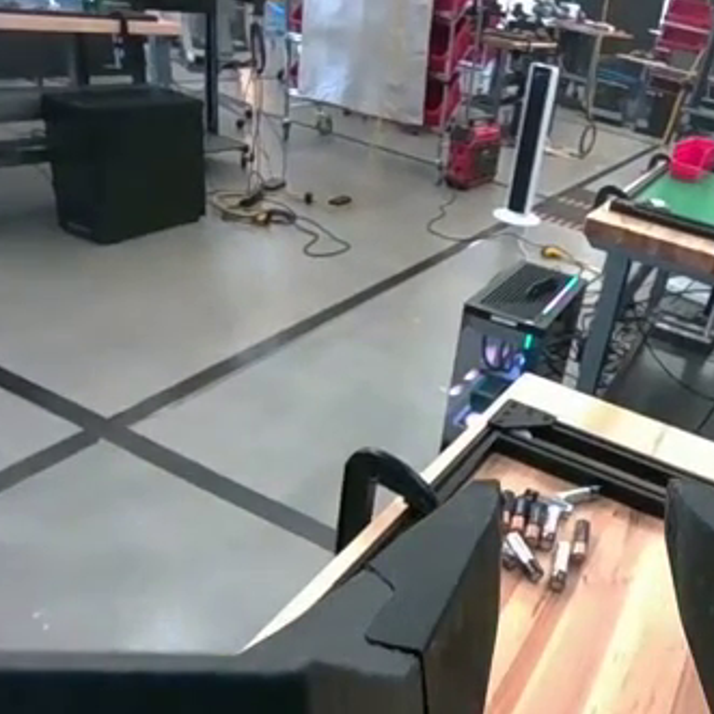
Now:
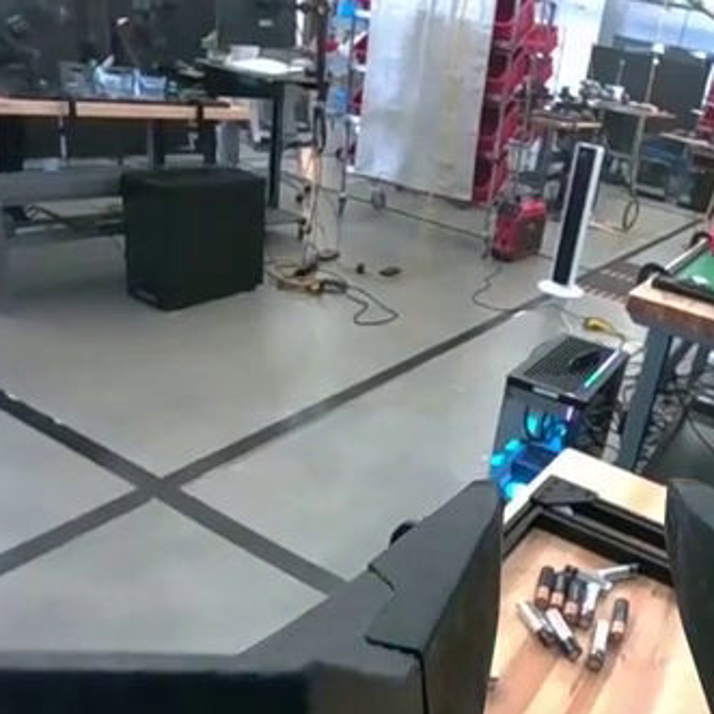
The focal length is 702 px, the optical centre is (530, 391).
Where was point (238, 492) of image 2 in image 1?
[190, 431]
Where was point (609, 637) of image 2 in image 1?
[570, 558]
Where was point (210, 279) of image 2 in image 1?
[147, 210]
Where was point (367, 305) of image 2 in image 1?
[318, 236]
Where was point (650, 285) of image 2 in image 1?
[608, 208]
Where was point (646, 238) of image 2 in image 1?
[603, 164]
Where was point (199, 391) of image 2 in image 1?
[143, 328]
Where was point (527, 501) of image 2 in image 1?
[485, 426]
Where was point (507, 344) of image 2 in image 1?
[464, 273]
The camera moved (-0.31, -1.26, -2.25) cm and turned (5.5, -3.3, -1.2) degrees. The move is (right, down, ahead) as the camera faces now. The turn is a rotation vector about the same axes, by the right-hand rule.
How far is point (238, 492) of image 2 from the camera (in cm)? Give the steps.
In image 1: (190, 431)
Lens distortion: small
With the camera's turn undone = (190, 431) rotated by (-5.5, 3.3, 1.2) degrees = (234, 491)
Parallax in x = 234 − 238 = -4 px, too small to triangulate
Depth ≈ 209.8 cm
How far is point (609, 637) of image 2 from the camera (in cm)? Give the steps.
In image 1: (570, 558)
Lens distortion: small
With the camera's turn undone = (570, 558) rotated by (-5.5, 3.3, 1.2) degrees = (608, 633)
Parallax in y = 633 − 637 = -4 px, too small to triangulate
Depth ≈ 62.8 cm
